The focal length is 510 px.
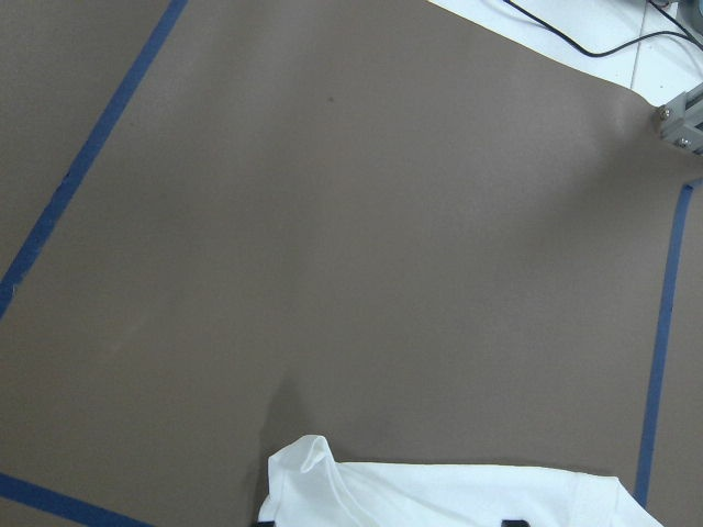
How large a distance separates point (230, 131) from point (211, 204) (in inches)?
2.07

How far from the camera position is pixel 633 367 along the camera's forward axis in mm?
347

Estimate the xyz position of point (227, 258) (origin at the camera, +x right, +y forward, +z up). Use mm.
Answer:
(-75, 308, 5)

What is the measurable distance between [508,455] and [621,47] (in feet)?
1.603

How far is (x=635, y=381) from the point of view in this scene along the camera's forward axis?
34.5 centimetres

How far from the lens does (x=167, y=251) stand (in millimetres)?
302

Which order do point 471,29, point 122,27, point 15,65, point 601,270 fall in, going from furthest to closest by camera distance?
point 471,29 > point 601,270 > point 122,27 > point 15,65

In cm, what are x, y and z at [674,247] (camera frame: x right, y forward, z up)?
(24.2, 38.2, 1.4)

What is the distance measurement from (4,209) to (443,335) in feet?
0.881

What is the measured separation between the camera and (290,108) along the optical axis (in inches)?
13.56

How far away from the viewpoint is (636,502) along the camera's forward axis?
1.051 ft

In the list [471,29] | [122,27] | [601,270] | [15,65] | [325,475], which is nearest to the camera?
[325,475]

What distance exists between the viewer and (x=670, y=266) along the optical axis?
0.377 meters

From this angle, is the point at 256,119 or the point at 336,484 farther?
the point at 256,119

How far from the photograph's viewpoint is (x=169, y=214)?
0.308 m

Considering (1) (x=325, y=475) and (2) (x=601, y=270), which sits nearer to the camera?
(1) (x=325, y=475)

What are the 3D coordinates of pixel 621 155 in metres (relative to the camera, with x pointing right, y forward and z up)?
(0.208, 0.394, 0.086)

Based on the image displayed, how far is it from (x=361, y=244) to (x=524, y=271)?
0.375ft

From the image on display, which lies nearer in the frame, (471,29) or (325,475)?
(325,475)

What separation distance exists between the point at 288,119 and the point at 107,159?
0.116 meters

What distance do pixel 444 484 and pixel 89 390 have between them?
0.674 feet

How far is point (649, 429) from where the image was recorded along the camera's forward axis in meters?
0.338

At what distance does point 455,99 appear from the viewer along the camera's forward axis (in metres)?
0.375
